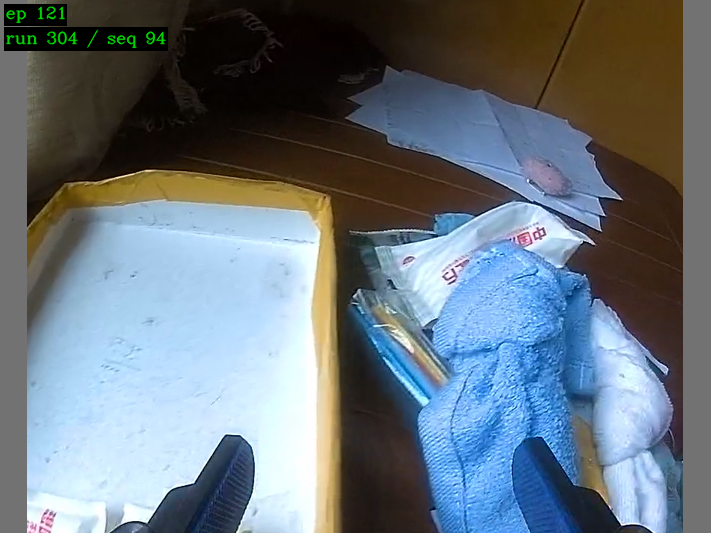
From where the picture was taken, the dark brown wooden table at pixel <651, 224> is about 49.7 centimetres away.
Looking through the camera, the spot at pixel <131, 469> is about 18.1 centimetres away.
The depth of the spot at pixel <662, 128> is 60.0 centimetres.
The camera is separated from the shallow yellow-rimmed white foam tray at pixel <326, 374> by 19.2 centimetres.
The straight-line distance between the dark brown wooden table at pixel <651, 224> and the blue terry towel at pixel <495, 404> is 47.9 centimetres.
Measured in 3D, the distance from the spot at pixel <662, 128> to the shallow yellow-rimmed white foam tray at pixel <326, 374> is 70.5 centimetres.
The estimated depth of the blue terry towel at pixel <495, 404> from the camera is 16.3 centimetres.
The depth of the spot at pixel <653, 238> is 46.9 centimetres.
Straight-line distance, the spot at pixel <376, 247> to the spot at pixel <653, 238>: 38.4 centimetres.
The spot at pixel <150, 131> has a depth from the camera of 39.5 centimetres.
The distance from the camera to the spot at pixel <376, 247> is 29.7 centimetres.
